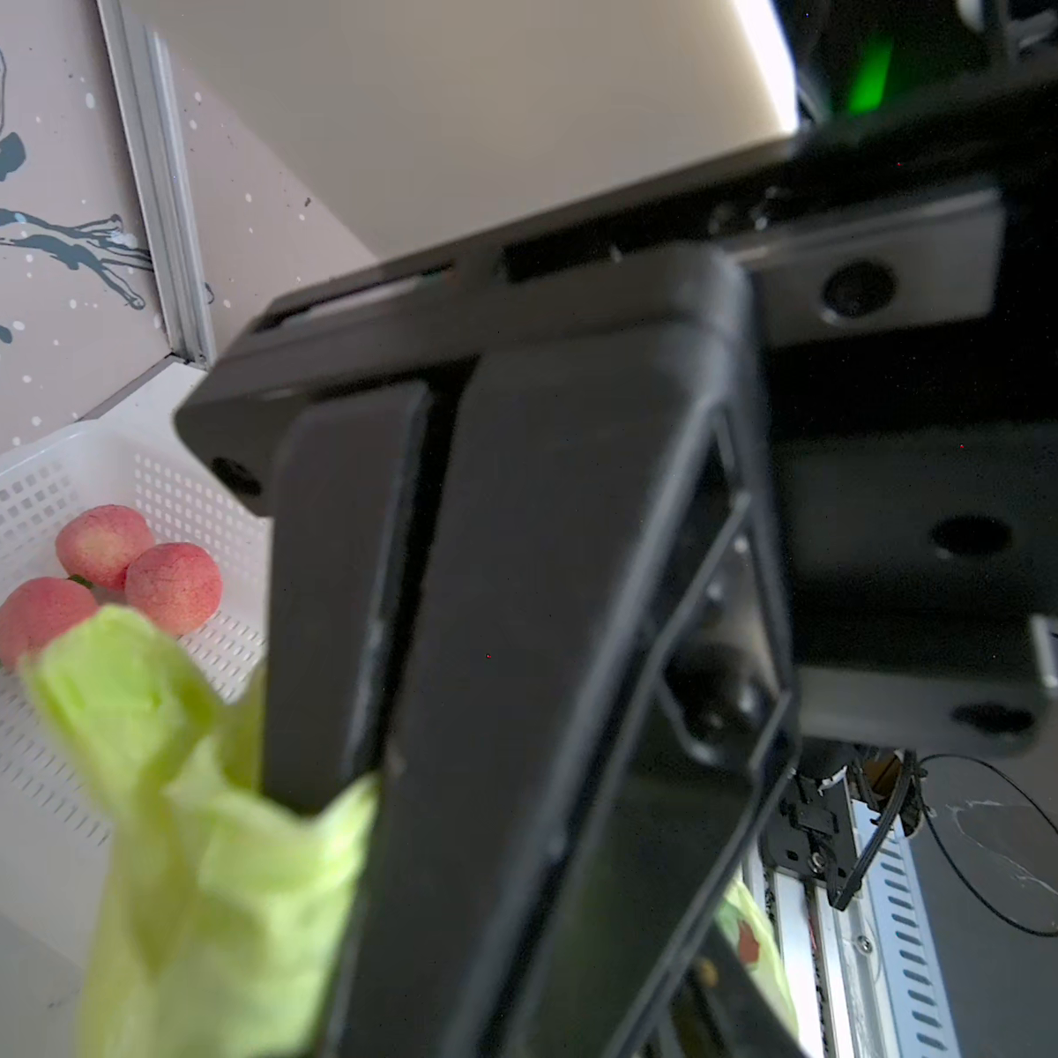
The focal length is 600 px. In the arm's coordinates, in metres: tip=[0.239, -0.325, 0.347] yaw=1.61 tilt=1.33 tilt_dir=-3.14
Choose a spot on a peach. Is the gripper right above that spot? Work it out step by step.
Peach: pixel (172, 575)
Where the gripper would land: below the picture
Offset right in the picture ≈ -0.208 m
Offset up in the picture ≈ 0.270 m
Picture right, in the arm's axes = (cos(yaw), sin(yaw)) = (cos(1.61), sin(1.61)) = (-0.039, 0.999)
Picture up, in the arm's axes = (-sin(yaw), cos(yaw)) = (-0.999, -0.039)
Move = offset right × picture right + offset up × picture up = -0.208 × (-0.039, 0.999) + 0.270 × (-0.999, -0.039) = (-0.262, -0.218) m
Goal = tip + move = (0.239, -0.325) + (-0.262, -0.218) = (-0.023, -0.543) m
Length of the move = √((-0.262)² + (-0.218)²) = 0.341 m
Lined up (within 0.02 m)? 0.341 ≥ 0.02, so no
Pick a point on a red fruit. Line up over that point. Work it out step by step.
Red fruit: pixel (48, 604)
Where the gripper would land: below the picture
Offset right in the picture ≈ -0.275 m
Offset up in the picture ≈ 0.233 m
Picture right, in the arm's axes = (cos(yaw), sin(yaw)) = (cos(1.61), sin(1.61)) = (-0.039, 0.999)
Picture up, in the arm's axes = (-sin(yaw), cos(yaw)) = (-0.999, -0.039)
Move = offset right × picture right + offset up × picture up = -0.275 × (-0.039, 0.999) + 0.233 × (-0.999, -0.039) = (-0.222, -0.284) m
Goal = tip + move = (0.239, -0.325) + (-0.222, -0.284) = (0.017, -0.609) m
Length of the move = √((-0.222)² + (-0.284)²) = 0.360 m
Already lined up (within 0.02 m)? 0.360 ≥ 0.02, so no
